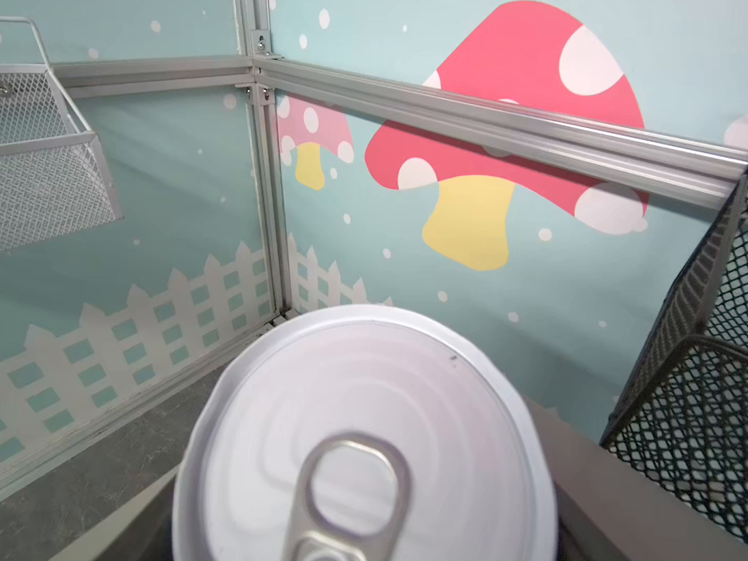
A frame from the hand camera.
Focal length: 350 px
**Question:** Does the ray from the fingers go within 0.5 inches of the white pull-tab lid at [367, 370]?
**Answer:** nope

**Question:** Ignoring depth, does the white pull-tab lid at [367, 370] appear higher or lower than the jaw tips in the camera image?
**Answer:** higher

